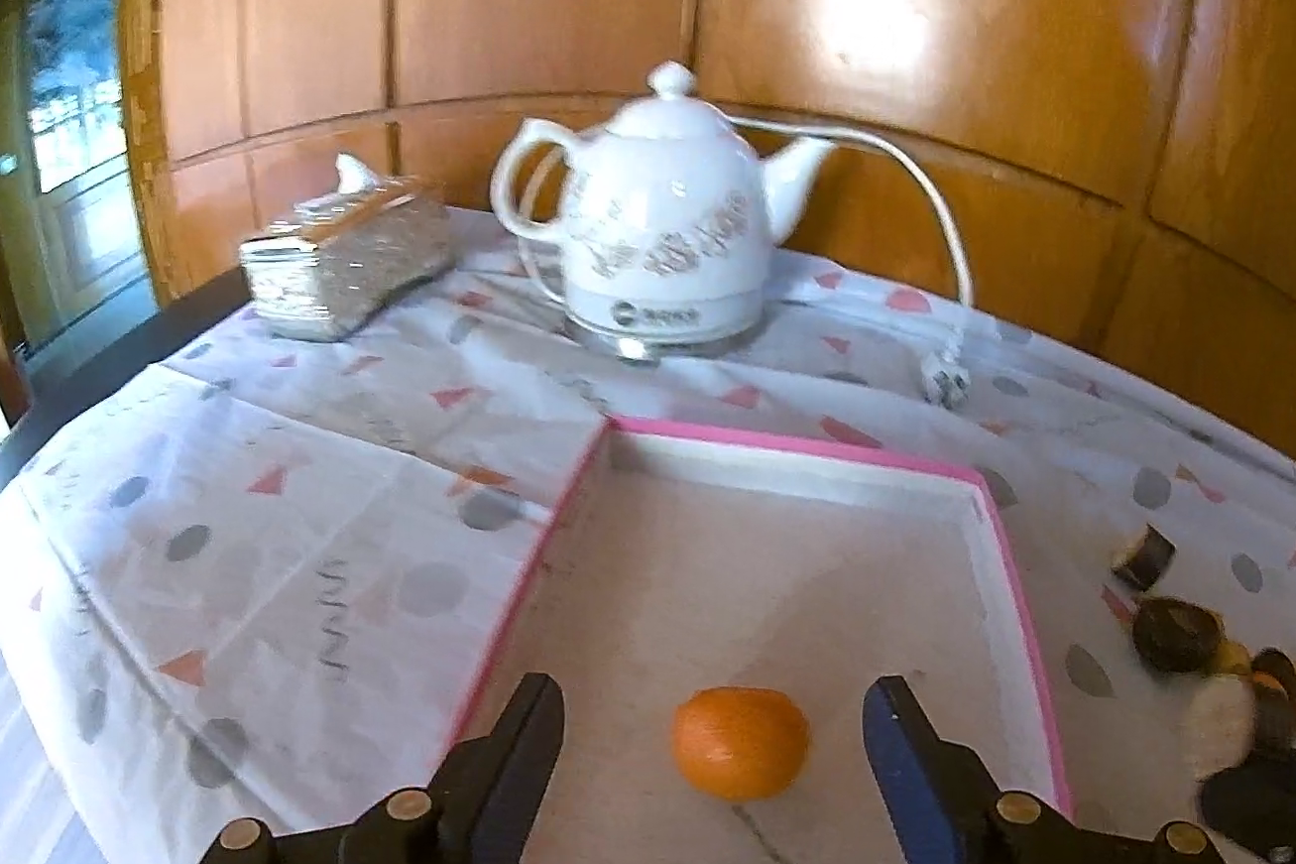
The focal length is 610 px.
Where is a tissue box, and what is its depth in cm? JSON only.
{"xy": [350, 269], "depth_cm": 39.5}
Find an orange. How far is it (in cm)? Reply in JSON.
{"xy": [742, 742], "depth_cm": 16.3}
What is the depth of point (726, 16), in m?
0.375
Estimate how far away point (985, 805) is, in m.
0.075
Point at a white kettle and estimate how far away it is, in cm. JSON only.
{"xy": [662, 229], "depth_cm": 33.9}
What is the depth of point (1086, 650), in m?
0.235
